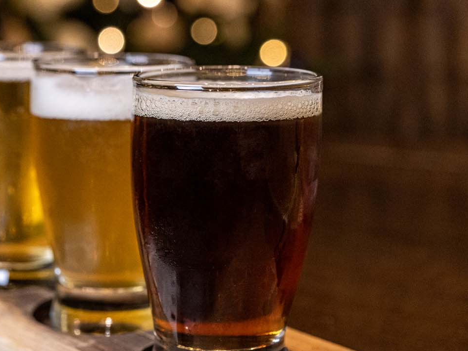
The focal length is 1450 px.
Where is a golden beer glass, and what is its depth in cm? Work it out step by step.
Location: (92, 188)
Edge pixels: (86, 57), (99, 333)
Size in pixels = √((99 − 86)² + (333 − 57)²) = 276 px
Actual size ≈ 9.6 cm
Distance = focal length × actual size / size in pixels = 1450 × 9.6 / 276 = 50.4 cm
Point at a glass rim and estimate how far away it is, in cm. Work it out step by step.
Location: (226, 84)
Edge pixels: (134, 79), (322, 78)
Size in pixels = √((322 − 134)² + (79 − 78)²) = 188 px
Actual size ≈ 5.8 cm
Distance = focal length × actual size / size in pixels = 1450 × 5.8 / 188 = 44.7 cm
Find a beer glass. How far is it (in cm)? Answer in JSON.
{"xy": [225, 214], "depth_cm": 43.8}
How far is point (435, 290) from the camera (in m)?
0.584
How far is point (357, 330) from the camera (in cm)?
53.0
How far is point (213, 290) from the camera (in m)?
0.447
